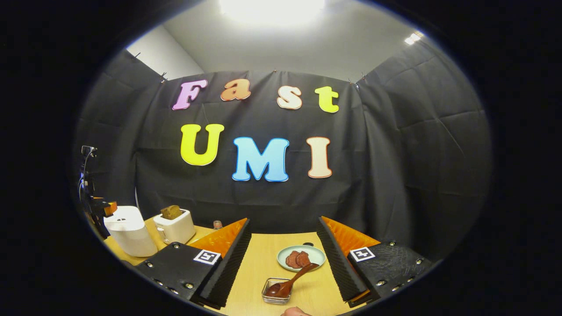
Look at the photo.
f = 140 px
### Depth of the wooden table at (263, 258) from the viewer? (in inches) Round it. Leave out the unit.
18

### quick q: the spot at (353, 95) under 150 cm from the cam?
Yes

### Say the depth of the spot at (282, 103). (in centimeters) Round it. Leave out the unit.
95

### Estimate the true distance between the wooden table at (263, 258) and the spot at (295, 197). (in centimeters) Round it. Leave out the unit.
47

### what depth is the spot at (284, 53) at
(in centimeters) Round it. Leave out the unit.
168

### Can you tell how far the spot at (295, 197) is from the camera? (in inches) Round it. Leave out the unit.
34

